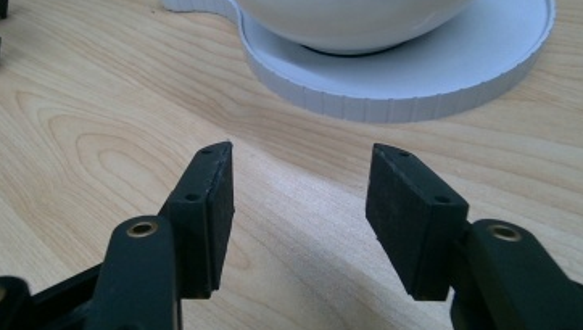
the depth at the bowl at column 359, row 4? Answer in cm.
12.6
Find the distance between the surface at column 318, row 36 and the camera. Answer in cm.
14.6
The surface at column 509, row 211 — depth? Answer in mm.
134
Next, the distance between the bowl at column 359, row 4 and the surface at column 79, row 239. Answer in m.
0.149
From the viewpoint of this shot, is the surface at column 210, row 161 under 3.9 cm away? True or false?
false
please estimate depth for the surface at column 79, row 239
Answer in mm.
147
